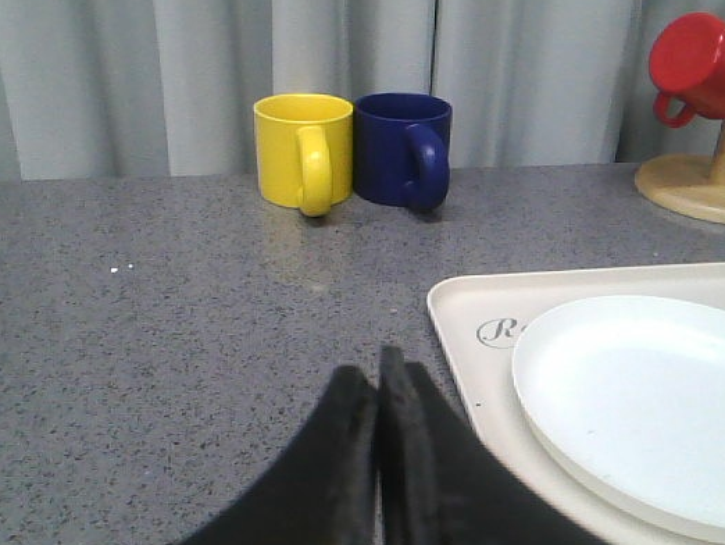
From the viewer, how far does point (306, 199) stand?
22.15 inches

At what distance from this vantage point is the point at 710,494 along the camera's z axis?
324 mm

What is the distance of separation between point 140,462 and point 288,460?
11.17 inches

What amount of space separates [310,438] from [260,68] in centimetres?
60.4

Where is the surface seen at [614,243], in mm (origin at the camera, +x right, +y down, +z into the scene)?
(206, -23, 554)

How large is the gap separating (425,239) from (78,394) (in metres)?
0.287

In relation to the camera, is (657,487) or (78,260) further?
(78,260)

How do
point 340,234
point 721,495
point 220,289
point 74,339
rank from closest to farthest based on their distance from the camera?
1. point 721,495
2. point 74,339
3. point 220,289
4. point 340,234

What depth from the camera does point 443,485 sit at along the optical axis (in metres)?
0.078

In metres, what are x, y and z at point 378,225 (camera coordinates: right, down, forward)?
(0.014, -0.040, 0.578)

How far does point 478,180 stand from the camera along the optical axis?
2.205 feet

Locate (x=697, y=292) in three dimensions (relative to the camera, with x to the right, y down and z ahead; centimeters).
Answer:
(23.9, 1.4, 48.4)

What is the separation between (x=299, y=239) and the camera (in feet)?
1.826

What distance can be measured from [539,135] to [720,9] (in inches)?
8.00

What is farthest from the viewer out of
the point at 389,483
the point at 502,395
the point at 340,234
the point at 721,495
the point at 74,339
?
the point at 340,234

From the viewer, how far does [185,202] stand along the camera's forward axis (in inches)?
24.33

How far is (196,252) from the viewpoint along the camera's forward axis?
1.759 feet

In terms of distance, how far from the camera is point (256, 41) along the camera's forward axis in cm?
63.8

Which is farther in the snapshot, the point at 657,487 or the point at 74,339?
the point at 74,339

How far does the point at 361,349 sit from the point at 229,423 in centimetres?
9.7

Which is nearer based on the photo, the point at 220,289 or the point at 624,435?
the point at 624,435

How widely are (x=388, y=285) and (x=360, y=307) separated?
3.6cm

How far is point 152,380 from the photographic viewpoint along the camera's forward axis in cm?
39.9
